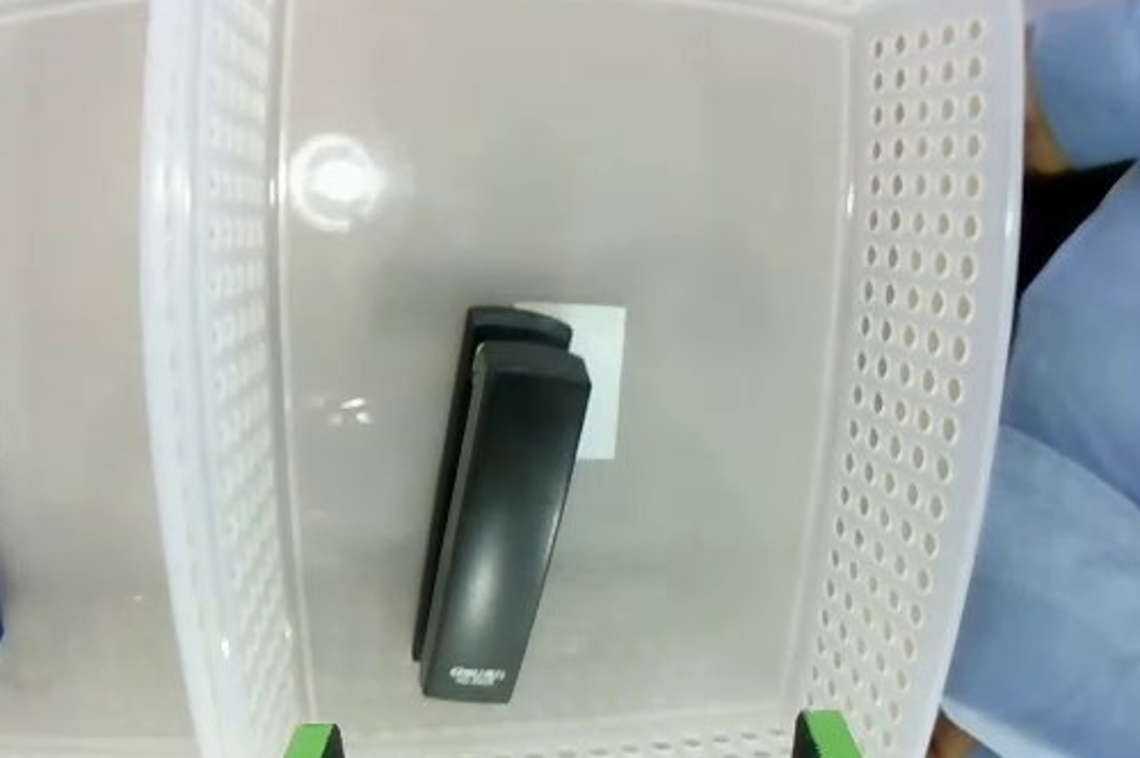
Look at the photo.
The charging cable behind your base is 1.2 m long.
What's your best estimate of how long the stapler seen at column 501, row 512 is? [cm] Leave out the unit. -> 11.9
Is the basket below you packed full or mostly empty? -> The basket is mostly empty.
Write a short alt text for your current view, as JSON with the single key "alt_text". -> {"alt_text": "Black stapler lying in a white plastic basket with perforated sides, seen from above"}
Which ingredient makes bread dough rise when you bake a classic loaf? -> Yeast
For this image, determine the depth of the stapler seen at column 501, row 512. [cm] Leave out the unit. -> 21.8
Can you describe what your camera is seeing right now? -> I see a black stapler and a small white piece of something flat lying in a white plastic basket with perforated sides, with someone in blue clothing at the right edge.
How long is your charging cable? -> The charging cable is 1.2 m long.
